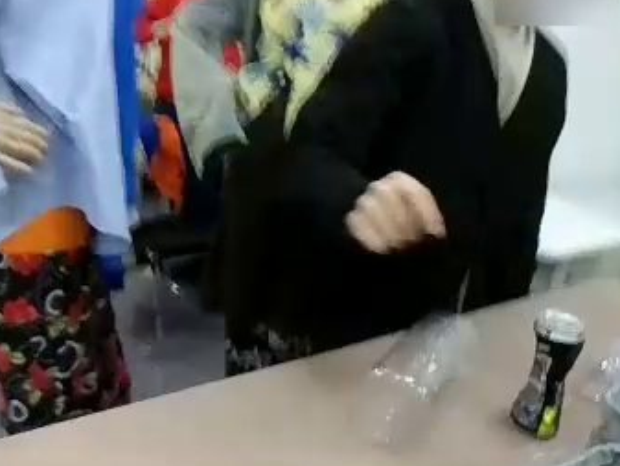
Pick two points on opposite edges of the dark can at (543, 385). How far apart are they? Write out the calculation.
True size ≈ 13.1 cm
Edge pixels: (530, 433), (565, 313)
Size in pixels = √((565 − 530)² + (433 − 313)²) = 125 px
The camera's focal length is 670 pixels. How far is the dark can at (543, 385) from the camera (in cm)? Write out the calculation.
Distance from the camera = focal length × true size / size in pixels = 670 × 13.1 / 125 = 70.2 cm
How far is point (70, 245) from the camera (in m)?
0.842
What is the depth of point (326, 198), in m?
0.752
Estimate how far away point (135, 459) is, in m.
0.525
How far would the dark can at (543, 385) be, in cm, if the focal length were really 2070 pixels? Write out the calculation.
Distance from the camera = focal length × true size / size in pixels = 2070 × 13.1 / 125 = 216.9 cm
